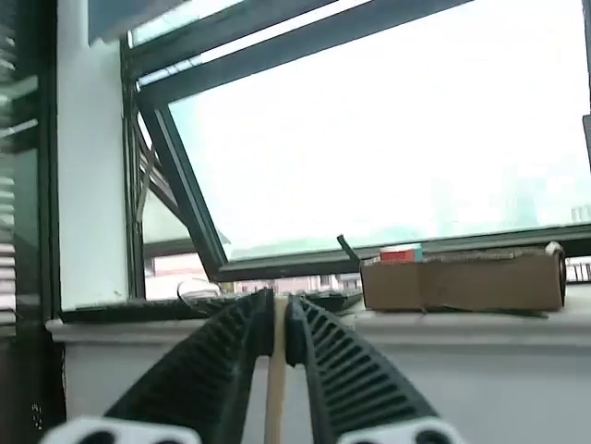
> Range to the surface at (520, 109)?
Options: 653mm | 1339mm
653mm
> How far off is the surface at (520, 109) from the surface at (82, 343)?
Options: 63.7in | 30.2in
30.2in
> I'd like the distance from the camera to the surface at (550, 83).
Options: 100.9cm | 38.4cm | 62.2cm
62.2cm
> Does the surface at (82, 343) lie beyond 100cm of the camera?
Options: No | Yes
No
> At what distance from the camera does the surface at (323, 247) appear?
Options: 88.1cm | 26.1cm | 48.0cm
88.1cm
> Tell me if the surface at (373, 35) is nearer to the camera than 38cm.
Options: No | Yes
No
